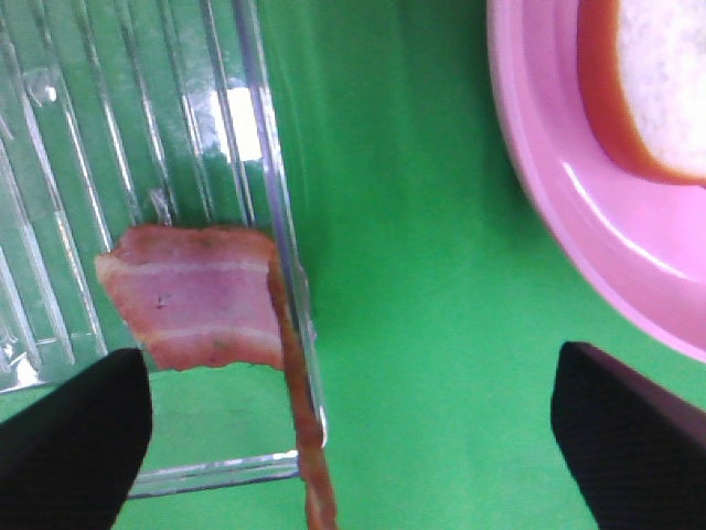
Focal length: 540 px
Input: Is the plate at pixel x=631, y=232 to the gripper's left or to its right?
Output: right
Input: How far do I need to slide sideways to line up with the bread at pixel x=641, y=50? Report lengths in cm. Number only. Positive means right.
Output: 7.3
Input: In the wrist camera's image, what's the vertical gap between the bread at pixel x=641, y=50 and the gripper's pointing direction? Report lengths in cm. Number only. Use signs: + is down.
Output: -6.8
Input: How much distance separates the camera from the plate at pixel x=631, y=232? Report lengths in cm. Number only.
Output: 16.5
